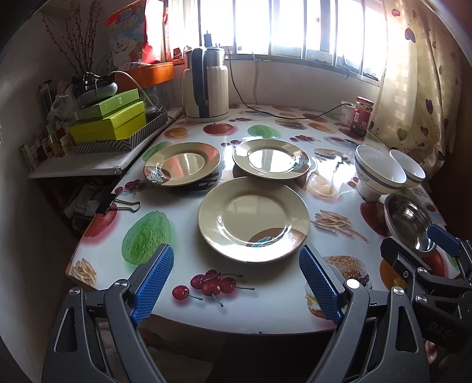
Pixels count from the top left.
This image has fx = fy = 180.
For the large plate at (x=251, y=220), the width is 14.7 centimeters.
